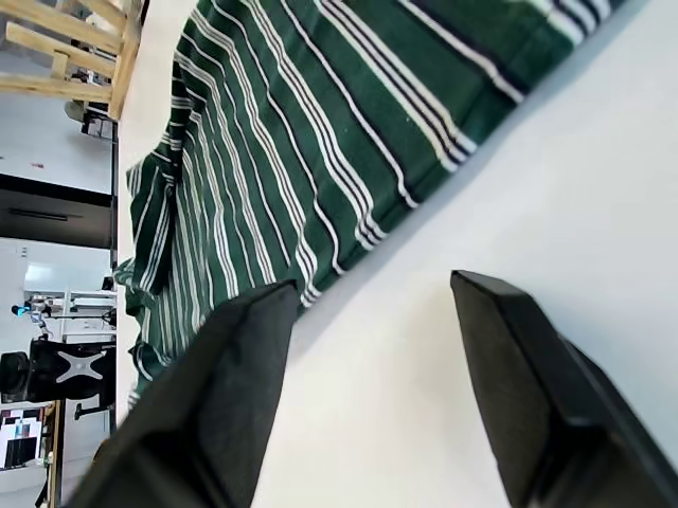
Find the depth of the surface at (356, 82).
13.3 cm
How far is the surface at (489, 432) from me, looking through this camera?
7.5 cm
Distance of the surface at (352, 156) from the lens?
13.3 cm
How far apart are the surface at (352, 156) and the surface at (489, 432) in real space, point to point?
10.8 cm
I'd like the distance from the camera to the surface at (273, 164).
18.9 cm
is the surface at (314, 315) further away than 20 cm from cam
No
